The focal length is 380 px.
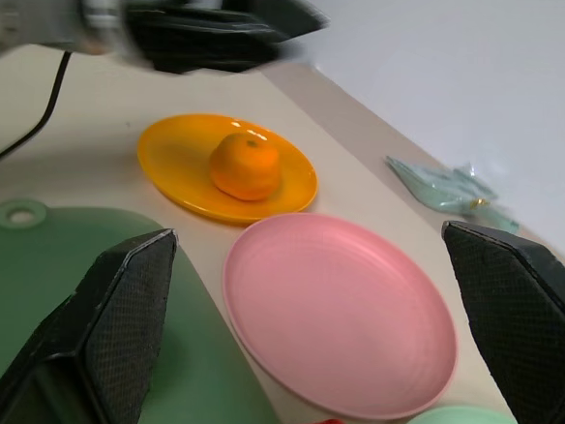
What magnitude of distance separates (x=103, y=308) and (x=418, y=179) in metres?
0.55

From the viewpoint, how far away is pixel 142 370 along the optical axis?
75 millimetres

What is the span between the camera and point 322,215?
393 mm

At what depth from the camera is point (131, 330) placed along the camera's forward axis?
0.229 feet

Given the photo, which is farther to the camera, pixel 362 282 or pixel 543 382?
pixel 362 282

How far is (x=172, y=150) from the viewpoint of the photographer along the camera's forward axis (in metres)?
0.42

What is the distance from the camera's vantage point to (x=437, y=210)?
527 mm

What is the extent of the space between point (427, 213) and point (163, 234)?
18.72 inches

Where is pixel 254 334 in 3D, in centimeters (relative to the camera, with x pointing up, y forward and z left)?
(-8.8, 27.4, 2.0)

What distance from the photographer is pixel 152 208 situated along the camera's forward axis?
0.35 meters

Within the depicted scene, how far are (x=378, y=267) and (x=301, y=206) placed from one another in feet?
0.34

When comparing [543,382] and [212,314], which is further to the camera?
[212,314]

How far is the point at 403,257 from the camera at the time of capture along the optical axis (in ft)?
1.23

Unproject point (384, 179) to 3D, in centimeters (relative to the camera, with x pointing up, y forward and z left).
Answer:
(4.6, 55.2, -14.6)

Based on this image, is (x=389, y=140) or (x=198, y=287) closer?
(x=198, y=287)

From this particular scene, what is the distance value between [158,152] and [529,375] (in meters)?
0.39

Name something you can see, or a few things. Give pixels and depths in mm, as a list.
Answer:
- round orange fruit (245, 164): 374 mm
- yellow-orange plate (175, 160): 411 mm

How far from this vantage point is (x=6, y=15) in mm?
209
